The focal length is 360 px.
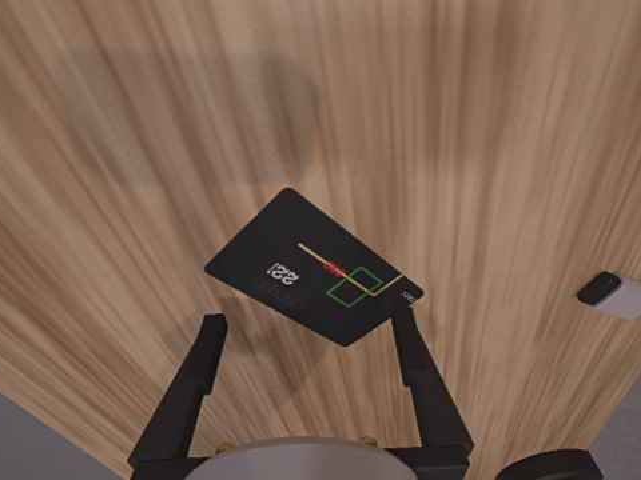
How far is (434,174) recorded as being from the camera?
12.8 cm

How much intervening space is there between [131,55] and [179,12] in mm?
18

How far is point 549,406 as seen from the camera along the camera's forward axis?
9.75 inches

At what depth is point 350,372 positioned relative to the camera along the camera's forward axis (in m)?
0.204

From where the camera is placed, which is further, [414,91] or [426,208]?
[426,208]

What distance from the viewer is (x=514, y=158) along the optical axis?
126 millimetres

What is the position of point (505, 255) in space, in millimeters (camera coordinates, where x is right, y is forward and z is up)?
(83, 155, -7)

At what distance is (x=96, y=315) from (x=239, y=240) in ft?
0.255

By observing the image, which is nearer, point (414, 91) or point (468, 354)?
point (414, 91)

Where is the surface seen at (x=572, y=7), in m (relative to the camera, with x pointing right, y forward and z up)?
(0.072, 0.097, 0.067)

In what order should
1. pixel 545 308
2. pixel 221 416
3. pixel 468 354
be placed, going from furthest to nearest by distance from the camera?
1. pixel 221 416
2. pixel 468 354
3. pixel 545 308

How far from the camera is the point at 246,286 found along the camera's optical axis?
0.514 ft

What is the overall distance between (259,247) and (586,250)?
0.146 meters

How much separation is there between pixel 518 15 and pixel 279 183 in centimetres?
8.8

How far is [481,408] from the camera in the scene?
0.243 meters

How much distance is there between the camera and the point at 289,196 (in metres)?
0.130

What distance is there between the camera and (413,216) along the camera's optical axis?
0.139 metres
